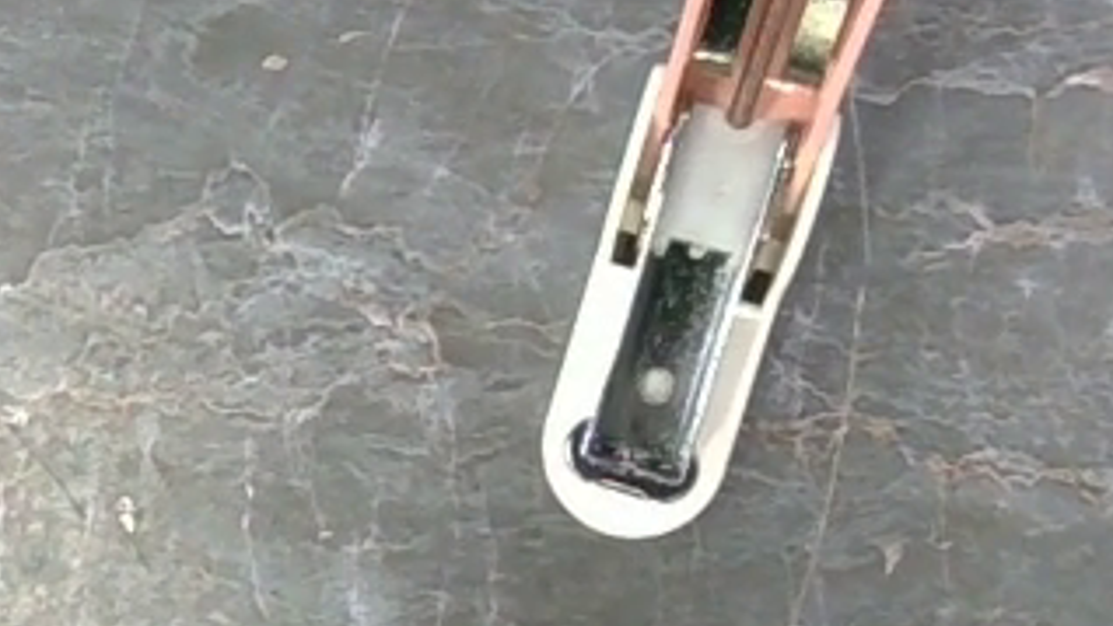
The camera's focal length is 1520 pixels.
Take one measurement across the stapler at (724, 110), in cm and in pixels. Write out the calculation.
Real span ≈ 2.6 cm
Edges: (648, 84), (833, 149)
Span in pixels = √((833 − 648)² + (149 − 84)²) = 196 px
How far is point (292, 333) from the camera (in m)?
0.24
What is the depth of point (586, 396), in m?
0.23
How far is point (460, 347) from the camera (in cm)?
23.4
